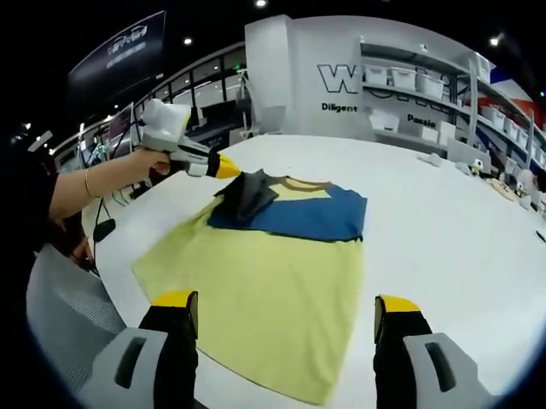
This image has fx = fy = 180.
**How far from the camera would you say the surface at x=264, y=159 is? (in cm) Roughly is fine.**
67

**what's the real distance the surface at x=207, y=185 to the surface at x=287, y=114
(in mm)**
2191

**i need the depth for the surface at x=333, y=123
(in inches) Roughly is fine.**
93

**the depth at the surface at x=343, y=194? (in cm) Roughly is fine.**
40

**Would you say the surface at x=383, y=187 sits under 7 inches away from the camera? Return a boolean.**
False

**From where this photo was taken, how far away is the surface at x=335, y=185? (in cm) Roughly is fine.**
44

